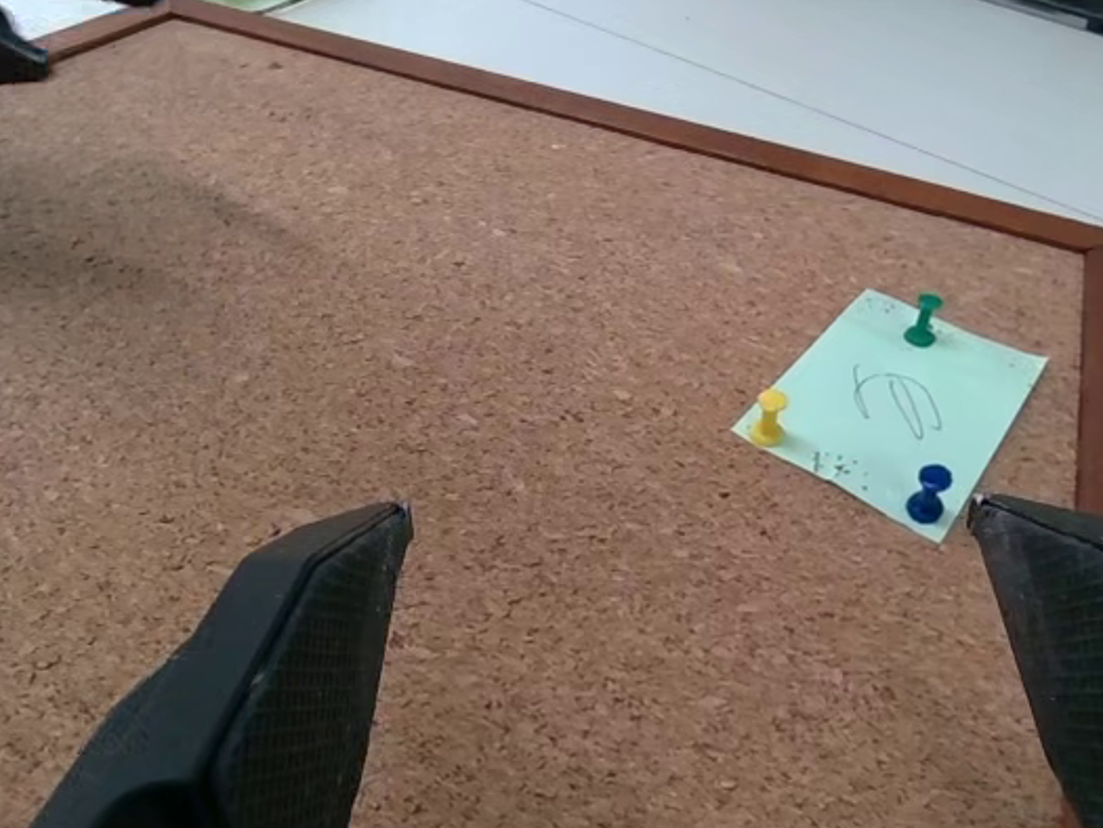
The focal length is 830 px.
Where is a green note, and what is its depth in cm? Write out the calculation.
Position in the image: (891, 410)
Opposite edges: (804, 349), (994, 453)
Size in pixels = sqrt((994 - 804)**2 + (453 - 349)**2) = 217 px
True size ~ 5.0 cm
Depth = focal length * true size / size in pixels = 830 * 5.0 / 217 = 19.1 cm
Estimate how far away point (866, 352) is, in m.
0.206
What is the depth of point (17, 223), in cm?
22.2
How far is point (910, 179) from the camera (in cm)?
26.9
